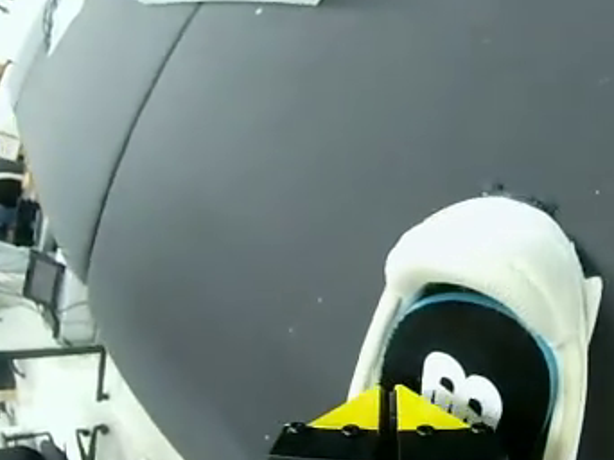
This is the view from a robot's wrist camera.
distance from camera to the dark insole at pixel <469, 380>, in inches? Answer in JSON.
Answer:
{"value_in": 3.6}
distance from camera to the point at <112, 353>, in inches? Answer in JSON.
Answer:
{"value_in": 14.4}
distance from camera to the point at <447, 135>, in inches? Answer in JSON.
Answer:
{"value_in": 7.7}
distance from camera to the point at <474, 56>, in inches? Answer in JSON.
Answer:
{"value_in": 7.6}
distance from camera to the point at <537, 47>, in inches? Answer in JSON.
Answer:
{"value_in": 6.8}
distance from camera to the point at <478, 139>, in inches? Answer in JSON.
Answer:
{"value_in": 7.3}
